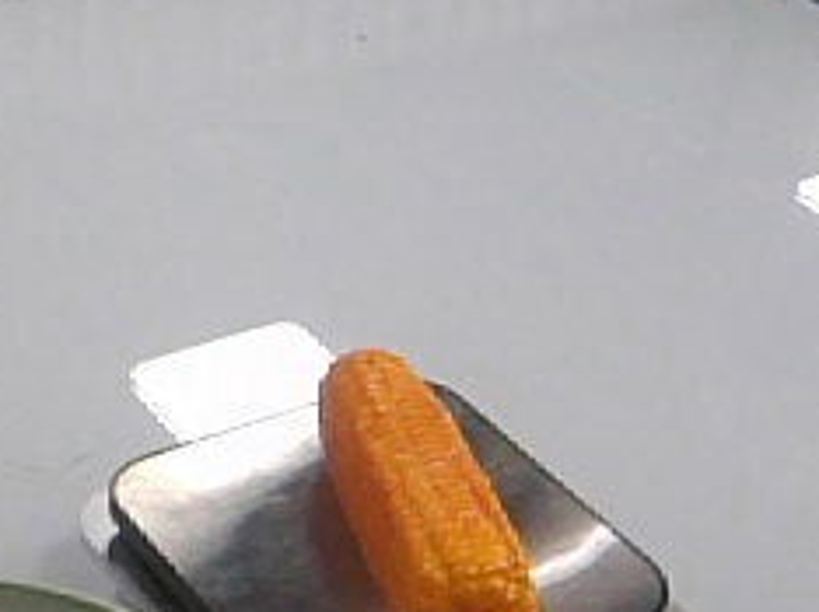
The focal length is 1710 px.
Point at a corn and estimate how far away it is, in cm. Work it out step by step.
Pixel: (432, 522)
Edges: (363, 544), (483, 479)
Span in pixels = √((483 − 363)² + (544 − 479)²) = 136 px
Real span ≈ 4.0 cm
Depth = focal length × real span / span in pixels = 1710 × 4.0 / 136 = 50.3 cm
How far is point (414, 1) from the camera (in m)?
0.989
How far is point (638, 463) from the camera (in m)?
0.649
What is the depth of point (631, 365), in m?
0.702
